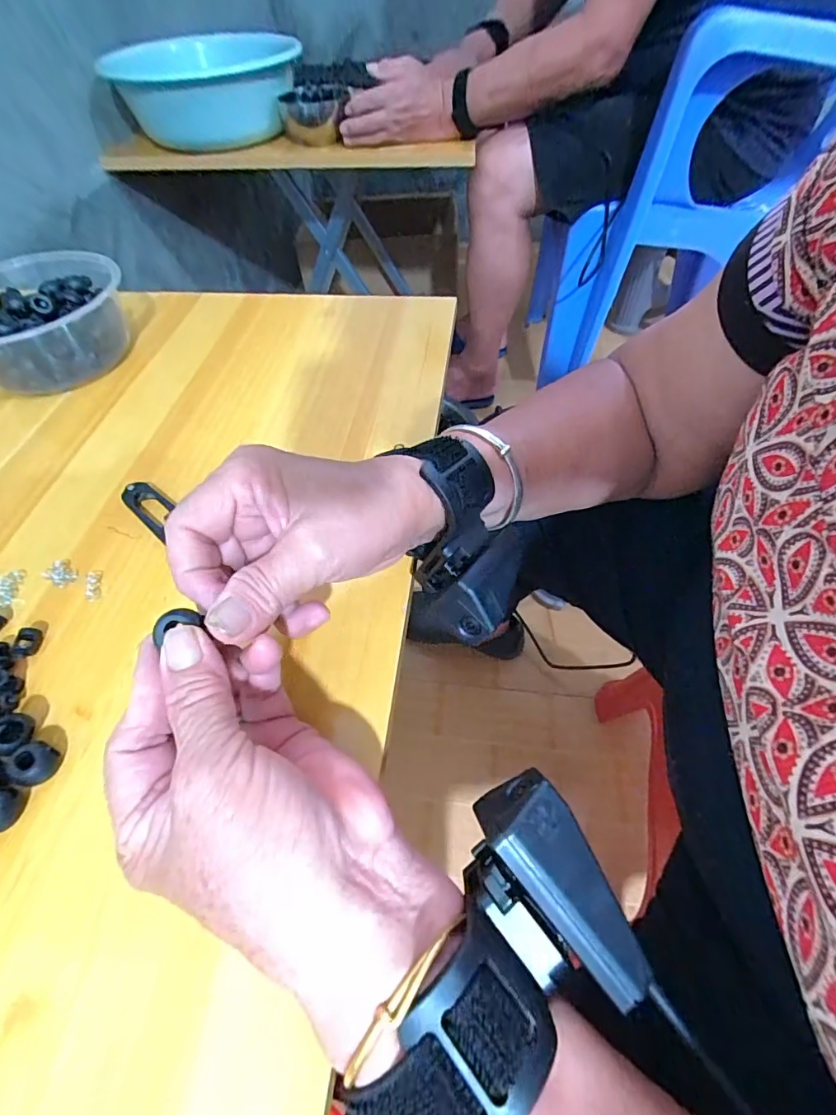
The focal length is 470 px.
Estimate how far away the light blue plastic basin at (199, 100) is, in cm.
58.3
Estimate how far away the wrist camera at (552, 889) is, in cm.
16.4
